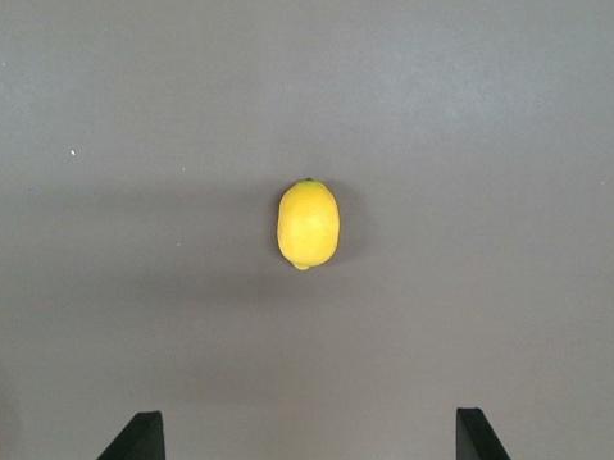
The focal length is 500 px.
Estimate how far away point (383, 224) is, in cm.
53.0
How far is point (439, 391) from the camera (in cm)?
56.9
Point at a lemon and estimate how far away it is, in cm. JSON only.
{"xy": [309, 215], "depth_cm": 46.8}
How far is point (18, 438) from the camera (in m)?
0.59
